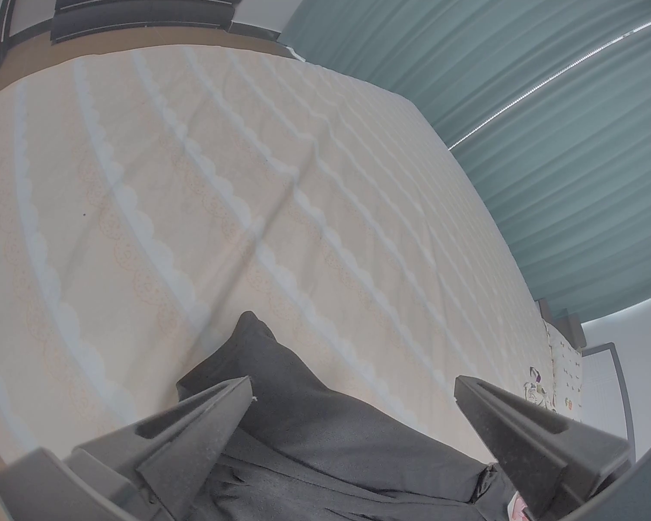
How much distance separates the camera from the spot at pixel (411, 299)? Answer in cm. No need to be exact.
28 cm or so.
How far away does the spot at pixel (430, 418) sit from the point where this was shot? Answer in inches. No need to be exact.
8 in, roughly.
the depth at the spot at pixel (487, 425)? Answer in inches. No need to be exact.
2 in, roughly.
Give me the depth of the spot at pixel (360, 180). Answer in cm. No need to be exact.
Depth: 33 cm.
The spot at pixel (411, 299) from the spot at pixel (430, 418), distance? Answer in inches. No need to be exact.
Straight line: 6 in.
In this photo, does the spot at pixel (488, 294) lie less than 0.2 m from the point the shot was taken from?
No
